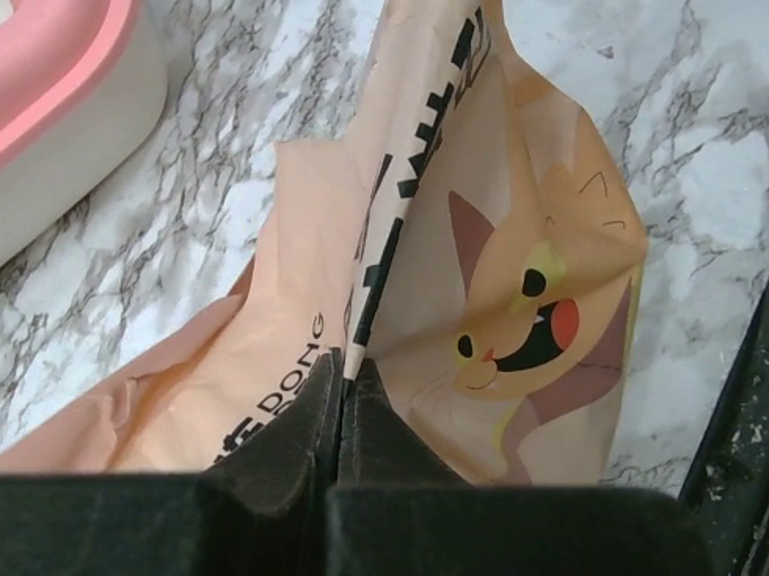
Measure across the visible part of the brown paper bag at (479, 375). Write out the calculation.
Actual size ≈ 13.6 cm
Edges: (272, 214), (600, 470)
Apparent size = √((600 - 272)² + (470 - 214)²) = 416 px
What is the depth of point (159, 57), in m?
0.366
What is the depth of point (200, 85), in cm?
38.7
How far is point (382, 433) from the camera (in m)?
0.097
